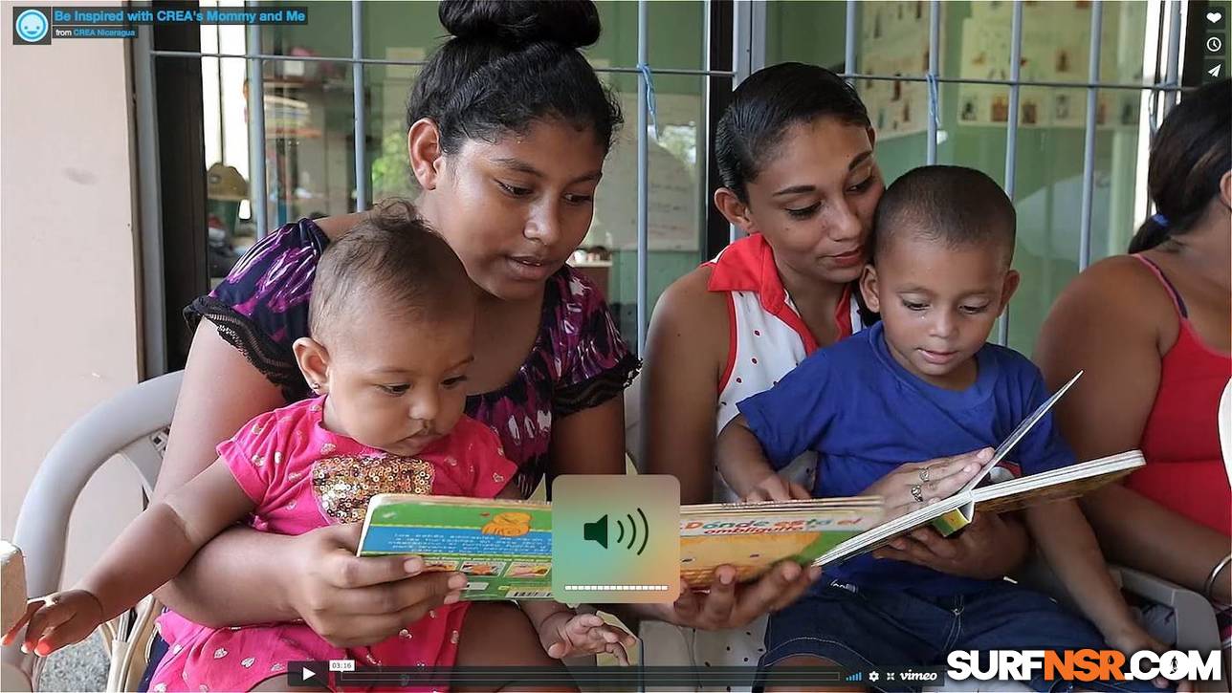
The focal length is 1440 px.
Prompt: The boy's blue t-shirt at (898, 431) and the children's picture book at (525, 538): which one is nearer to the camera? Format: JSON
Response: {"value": "children's picture book"}

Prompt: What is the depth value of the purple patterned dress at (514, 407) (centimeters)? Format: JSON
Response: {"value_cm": 136.3}

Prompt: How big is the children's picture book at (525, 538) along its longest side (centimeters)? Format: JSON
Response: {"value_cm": 40.4}

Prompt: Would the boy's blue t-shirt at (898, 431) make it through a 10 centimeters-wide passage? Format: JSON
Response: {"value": false}

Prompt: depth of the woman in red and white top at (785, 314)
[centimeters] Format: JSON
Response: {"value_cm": 151.0}

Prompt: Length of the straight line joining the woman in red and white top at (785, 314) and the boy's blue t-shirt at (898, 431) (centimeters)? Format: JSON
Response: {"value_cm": 18.8}

